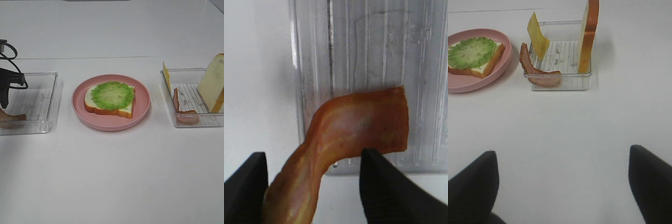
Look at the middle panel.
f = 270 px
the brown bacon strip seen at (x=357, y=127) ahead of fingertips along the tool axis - 5 centimetres
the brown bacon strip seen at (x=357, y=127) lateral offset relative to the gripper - 3 centimetres to the right
